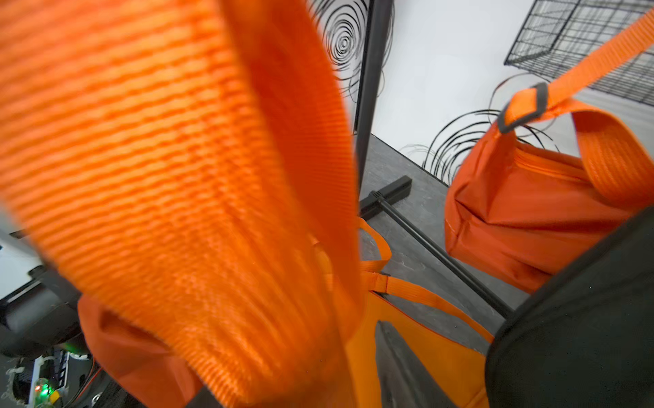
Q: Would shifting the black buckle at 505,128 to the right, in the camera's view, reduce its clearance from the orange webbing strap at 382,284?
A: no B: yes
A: A: no
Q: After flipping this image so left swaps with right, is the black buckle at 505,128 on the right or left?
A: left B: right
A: A: left
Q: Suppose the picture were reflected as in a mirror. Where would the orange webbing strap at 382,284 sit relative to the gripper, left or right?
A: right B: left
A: B: left
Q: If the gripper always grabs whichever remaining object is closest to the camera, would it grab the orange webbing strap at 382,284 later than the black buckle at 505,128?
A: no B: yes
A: B: yes
